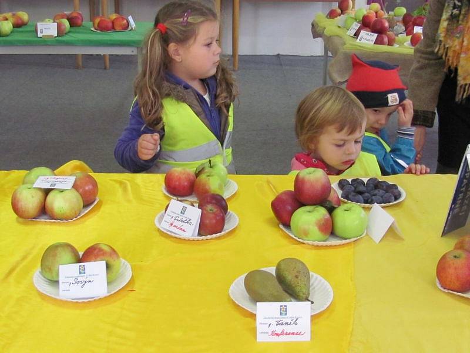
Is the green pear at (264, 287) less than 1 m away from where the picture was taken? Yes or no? no
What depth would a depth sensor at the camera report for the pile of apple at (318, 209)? 1.76 m
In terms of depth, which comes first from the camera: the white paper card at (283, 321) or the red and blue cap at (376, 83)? the white paper card
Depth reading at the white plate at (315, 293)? 1.57 m
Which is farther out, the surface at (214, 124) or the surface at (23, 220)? the surface at (214, 124)
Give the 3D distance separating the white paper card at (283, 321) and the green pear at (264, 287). 0.08 m
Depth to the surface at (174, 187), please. 1.98 m
